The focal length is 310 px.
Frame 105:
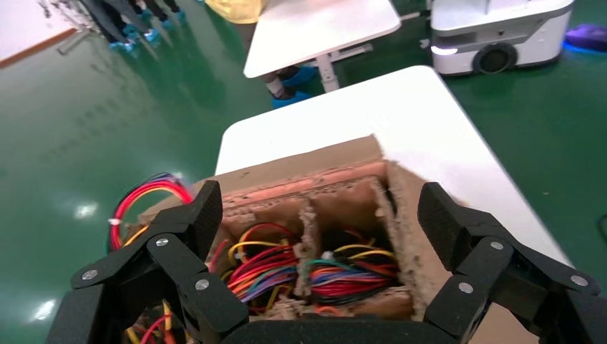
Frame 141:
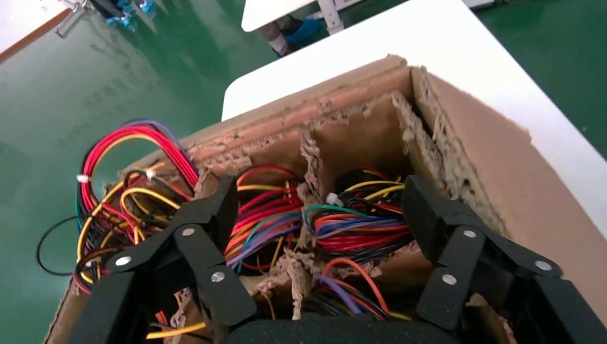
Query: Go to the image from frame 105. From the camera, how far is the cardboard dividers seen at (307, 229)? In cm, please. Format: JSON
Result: {"answer_cm": 26}
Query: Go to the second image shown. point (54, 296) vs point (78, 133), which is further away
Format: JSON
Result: {"answer": "point (78, 133)"}
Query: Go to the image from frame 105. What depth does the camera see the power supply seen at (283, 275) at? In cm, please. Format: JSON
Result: {"answer_cm": 23}
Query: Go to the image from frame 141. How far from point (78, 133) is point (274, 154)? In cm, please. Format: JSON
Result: {"answer_cm": 345}
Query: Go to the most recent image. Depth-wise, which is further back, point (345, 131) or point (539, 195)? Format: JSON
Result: {"answer": "point (345, 131)"}
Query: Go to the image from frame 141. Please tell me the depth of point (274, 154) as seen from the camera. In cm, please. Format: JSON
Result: {"answer_cm": 24}
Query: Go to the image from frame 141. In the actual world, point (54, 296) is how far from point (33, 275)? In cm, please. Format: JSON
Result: {"answer_cm": 34}
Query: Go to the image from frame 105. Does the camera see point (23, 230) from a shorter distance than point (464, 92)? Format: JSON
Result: {"answer": false}
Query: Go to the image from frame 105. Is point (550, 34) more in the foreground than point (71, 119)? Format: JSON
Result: {"answer": true}
